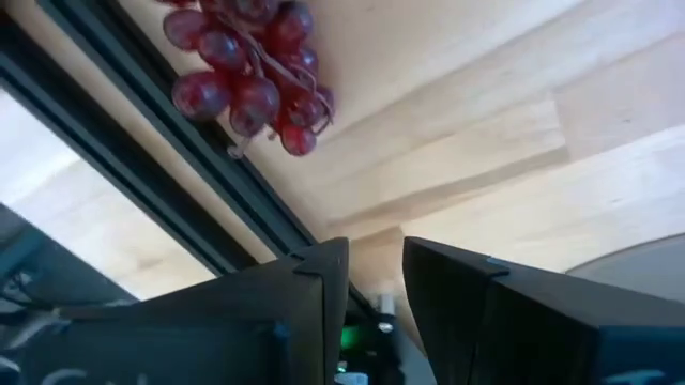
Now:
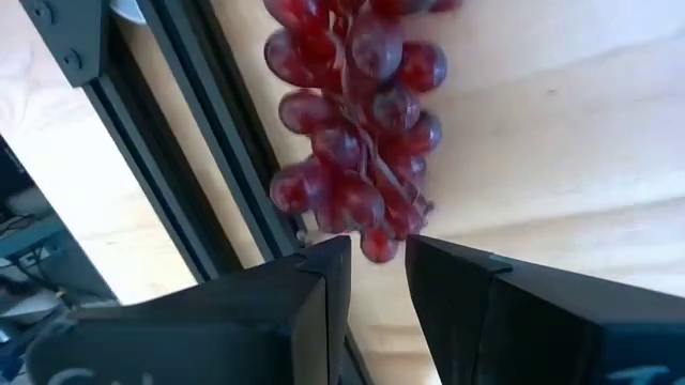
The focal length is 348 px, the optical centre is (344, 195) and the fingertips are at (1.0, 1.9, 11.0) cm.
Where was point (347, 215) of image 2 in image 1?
[249, 110]
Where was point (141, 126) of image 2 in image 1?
[52, 90]
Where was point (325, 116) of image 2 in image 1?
[205, 25]
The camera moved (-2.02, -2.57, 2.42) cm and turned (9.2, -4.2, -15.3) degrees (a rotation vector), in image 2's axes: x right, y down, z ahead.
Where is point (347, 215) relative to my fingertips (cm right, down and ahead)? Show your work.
Same point in image 1: (249, 110)
Lens distortion: small
Corrected for the turn = (249, 110) rotated by (-9.2, 4.2, 15.3) degrees = (295, 150)
Parallax in y = 150 - 215 = -65 px
Pixels from centre = 150 - 195 = -45 px
Depth = (focal length * move down - pixels from centre * move ahead) / parallax = (348 * (-2.57) - (-45) * 2.42) / (-65) = (-894.36 - (-108.9)) / (-65) = -785.46 / (-65) = 12.1 cm
Right of the camera = (x - centre x) * depth / focal length = (347 - 344) * 12.1 / 348 = 0.1 cm
Down from the camera = (y - centre y) * depth / focal length = (215 - 195) * 12.1 / 348 = 0.7 cm
From the fingertips = (right, down, depth) - fingertips = (0.1, 0.7, 12.1) - (1.0, 1.9, 11.0) = (-0.9, -1.2, 1.1) cm
Between the fingers? maybe
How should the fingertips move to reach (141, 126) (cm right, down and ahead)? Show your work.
Same point in image 1: (52, 90)
Lens distortion: small, but there's too little parallax to triangulate reliably
Estimated depth ≈ 16.9 cm
Right of the camera = (x - centre x) * depth / focal length = (141 - 344) * 16.9 / 348 = -9.9 cm
Down from the camera = (y - centre y) * depth / focal length = (126 - 195) * 16.9 / 348 = -3.4 cm
From the fingertips = (right, down, depth) - fingertips = (-9.9, -3.4, 16.9) - (1.0, 1.9, 11.0) = (-10.9, -5.3, 5.9) cm
Between the fingers? no
